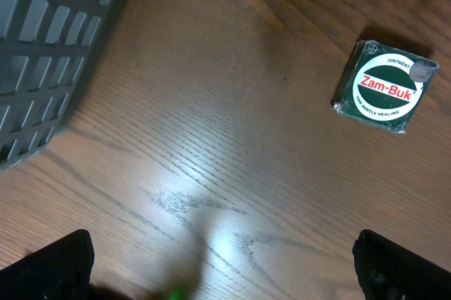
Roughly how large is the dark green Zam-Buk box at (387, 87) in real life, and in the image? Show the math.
True size ~ 6.5 cm
Opposite edges: (344, 73), (420, 99)
Apparent size = sqrt((420 - 344)**2 + (99 - 73)**2) = 80 px
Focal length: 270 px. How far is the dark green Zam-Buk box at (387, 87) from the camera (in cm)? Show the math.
Depth = focal length * true size / apparent size = 270 * 6.5 / 80 = 21.9 cm
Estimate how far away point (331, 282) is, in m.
0.312
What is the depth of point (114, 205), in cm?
32.6
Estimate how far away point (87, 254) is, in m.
0.095
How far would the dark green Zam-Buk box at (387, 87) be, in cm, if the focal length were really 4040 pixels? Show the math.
Depth = focal length * true size / apparent size = 4040 * 6.5 / 80 = 328.2 cm
